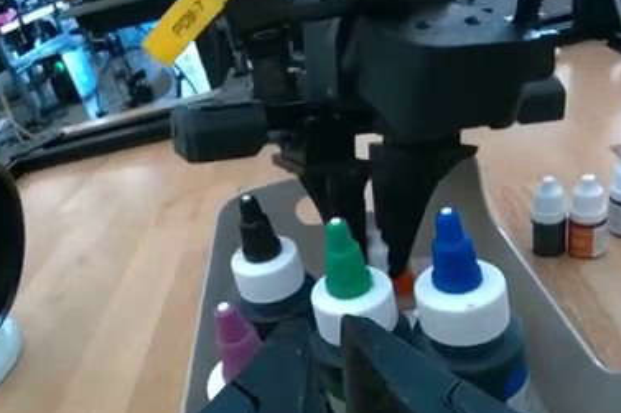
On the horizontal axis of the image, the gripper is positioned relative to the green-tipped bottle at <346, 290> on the left.
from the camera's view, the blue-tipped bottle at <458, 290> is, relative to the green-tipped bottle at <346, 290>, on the right.
